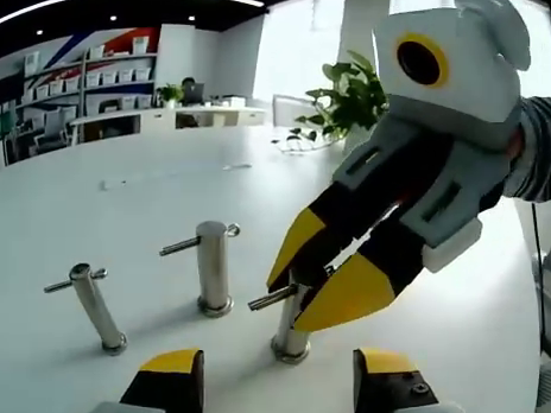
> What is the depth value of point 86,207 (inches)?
roughly 11.1 inches
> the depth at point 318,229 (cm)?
roughly 12.2 centimetres
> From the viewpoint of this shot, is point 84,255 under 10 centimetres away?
no
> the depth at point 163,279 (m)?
roughly 0.186 metres
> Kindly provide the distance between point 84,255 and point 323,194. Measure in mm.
roughly 228 millimetres
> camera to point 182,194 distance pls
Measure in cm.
roughly 34.6 centimetres
